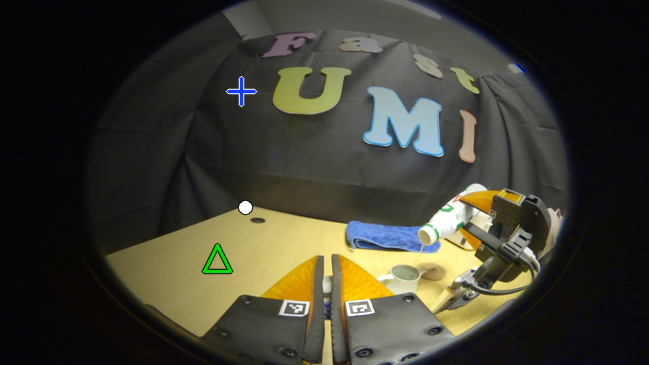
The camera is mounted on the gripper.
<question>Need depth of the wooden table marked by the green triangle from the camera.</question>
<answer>27.0 cm</answer>
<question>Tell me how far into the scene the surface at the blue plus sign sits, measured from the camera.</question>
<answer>59.4 cm</answer>
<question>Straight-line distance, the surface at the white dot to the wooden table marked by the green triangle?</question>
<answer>44.0 cm</answer>
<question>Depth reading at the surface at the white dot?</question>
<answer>68.2 cm</answer>
